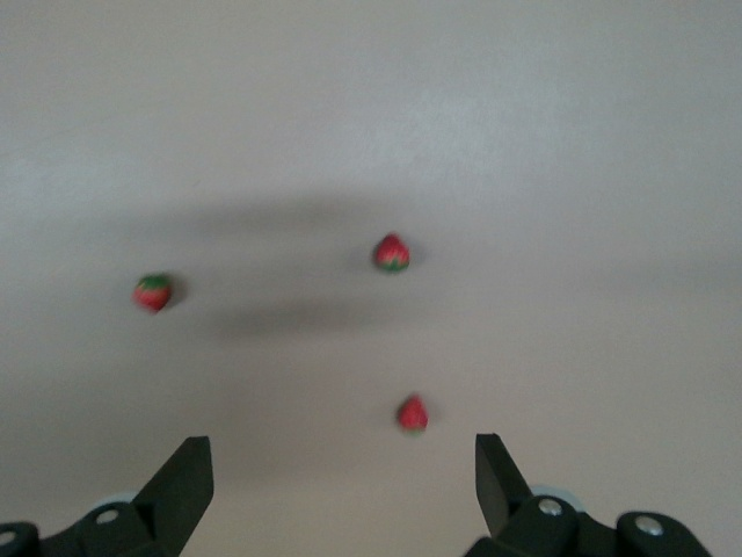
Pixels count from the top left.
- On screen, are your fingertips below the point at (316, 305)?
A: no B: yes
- B
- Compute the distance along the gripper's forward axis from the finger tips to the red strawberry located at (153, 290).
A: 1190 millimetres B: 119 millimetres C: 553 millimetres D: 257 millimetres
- D
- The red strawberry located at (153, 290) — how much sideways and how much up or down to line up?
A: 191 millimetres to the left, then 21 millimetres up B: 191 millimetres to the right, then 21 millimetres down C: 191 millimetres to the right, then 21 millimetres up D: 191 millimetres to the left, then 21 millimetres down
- A
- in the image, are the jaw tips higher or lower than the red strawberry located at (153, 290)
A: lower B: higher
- A
